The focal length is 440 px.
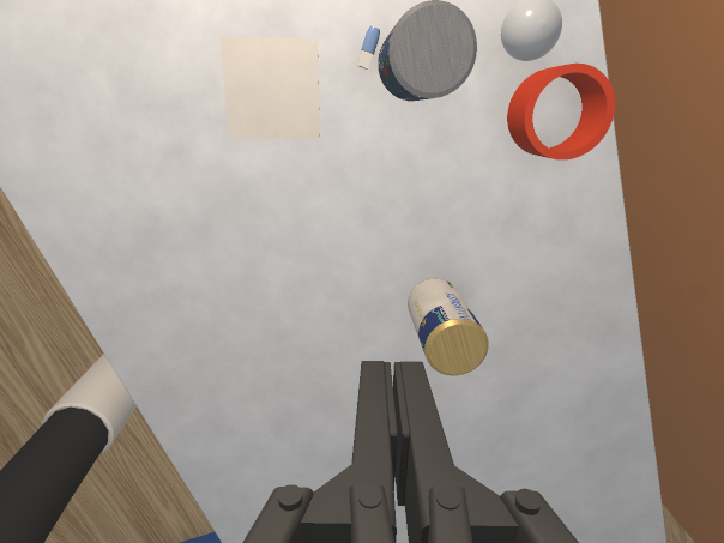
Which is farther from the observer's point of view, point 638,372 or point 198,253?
point 638,372

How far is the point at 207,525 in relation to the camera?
5.283 feet

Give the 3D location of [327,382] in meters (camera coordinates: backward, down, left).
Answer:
(-0.594, 0.151, 0.046)

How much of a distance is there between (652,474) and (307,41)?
782mm

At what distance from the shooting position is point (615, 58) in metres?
0.940

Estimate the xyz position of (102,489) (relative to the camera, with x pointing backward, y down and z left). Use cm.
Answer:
(-152.7, 76.1, 90.5)

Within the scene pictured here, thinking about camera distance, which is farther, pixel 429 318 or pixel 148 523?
pixel 148 523

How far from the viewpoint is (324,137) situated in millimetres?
485

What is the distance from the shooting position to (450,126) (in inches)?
19.25

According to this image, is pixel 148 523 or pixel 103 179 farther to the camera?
pixel 148 523

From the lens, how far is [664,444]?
1294 mm

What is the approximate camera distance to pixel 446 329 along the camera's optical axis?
43.8cm

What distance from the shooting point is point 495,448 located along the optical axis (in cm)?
64.9

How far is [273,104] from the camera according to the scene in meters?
0.469

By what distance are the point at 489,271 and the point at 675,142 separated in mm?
592

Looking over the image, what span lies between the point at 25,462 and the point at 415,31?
576 mm

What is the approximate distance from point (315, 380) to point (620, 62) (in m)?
0.911
